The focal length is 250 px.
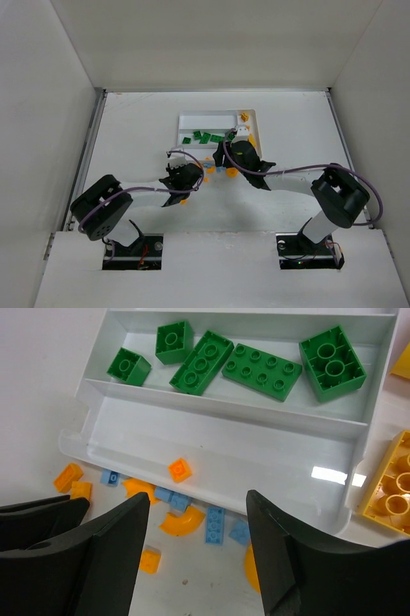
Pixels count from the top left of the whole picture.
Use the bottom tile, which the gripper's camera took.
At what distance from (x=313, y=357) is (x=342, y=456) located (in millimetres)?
80

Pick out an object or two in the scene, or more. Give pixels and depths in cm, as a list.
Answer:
- tray (256, 456): 21.8 cm
- yellow brick (394, 482): 16.6 cm

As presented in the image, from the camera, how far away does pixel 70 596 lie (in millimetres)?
65

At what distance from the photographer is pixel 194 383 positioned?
240 mm

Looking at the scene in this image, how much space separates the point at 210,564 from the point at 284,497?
3.35 inches

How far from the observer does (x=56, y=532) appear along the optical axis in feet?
0.734

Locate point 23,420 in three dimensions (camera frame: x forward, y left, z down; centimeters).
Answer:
(33.1, 24.1, -5.7)

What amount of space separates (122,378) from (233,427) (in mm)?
126

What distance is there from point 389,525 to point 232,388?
16.3cm

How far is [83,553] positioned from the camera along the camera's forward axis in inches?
2.81

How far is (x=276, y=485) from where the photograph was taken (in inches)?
8.20

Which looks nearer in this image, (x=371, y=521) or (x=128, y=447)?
(x=371, y=521)

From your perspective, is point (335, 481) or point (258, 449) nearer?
point (335, 481)

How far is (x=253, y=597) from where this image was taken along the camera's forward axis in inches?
7.94

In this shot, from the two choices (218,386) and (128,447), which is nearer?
(218,386)

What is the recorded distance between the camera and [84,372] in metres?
0.259

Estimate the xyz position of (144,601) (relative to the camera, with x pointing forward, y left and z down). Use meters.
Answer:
(0.231, 0.057, 0.126)

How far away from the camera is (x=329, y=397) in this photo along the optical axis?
197mm
